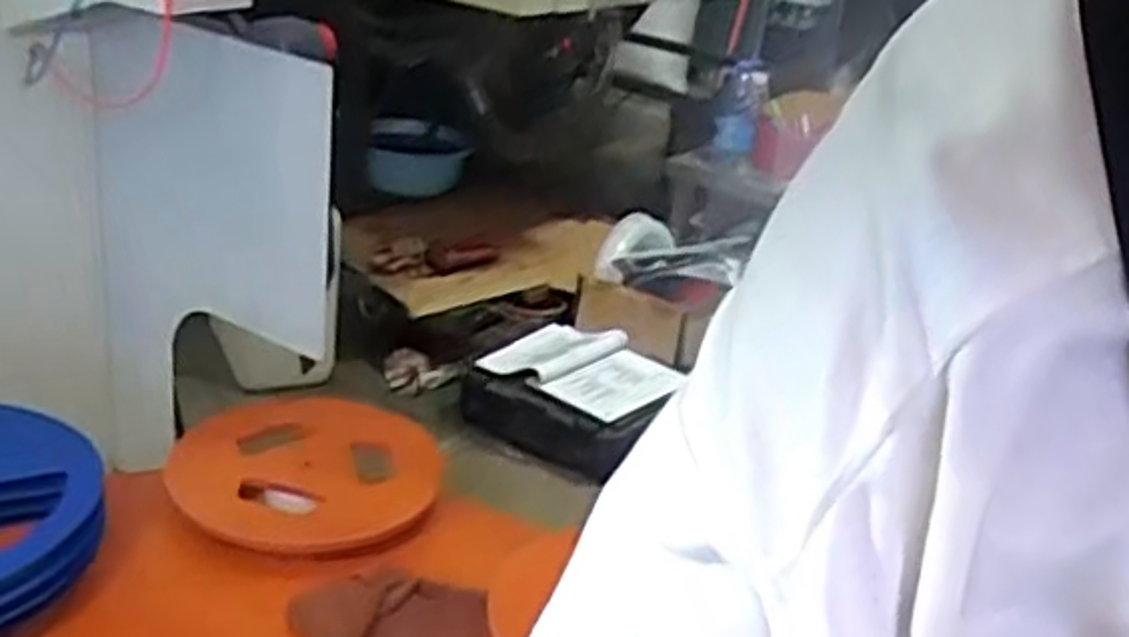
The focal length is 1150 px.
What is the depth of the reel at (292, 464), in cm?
116.7
